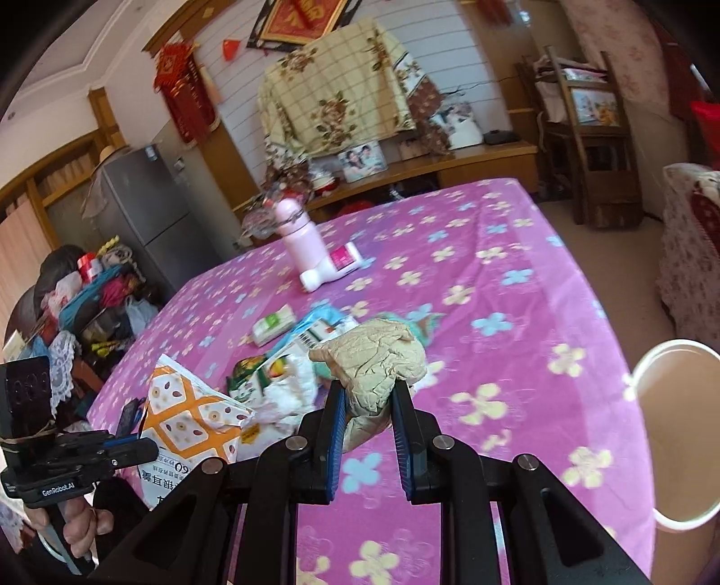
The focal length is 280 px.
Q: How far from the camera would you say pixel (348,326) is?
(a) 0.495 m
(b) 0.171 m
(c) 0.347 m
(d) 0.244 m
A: (c)
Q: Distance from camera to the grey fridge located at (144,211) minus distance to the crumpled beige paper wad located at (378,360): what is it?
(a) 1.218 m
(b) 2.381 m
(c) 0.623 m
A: (a)
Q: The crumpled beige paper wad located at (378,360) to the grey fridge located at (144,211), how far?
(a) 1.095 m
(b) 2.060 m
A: (b)
